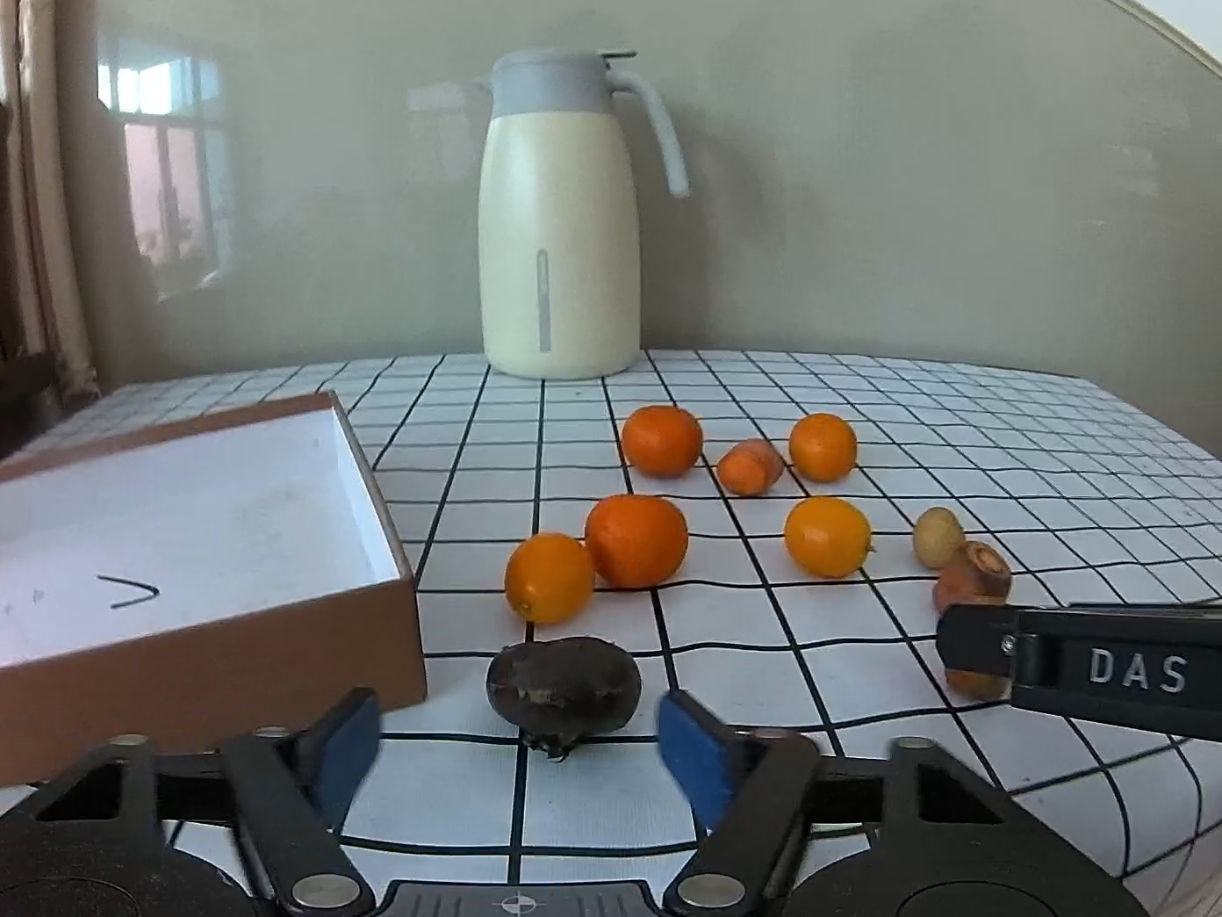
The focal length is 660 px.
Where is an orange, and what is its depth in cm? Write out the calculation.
Location: (639, 537)
Opposite edges: (636, 494), (636, 588)
Apparent span = 588 - 494 = 94 px
Physical span ≈ 3.5 cm
Distance = focal length * physical span / apparent span = 660 * 3.5 / 94 = 24.6 cm
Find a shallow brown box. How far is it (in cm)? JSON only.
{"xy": [190, 585], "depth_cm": 26.3}
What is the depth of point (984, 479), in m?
0.328
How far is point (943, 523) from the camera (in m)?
0.238
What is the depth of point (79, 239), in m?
0.575
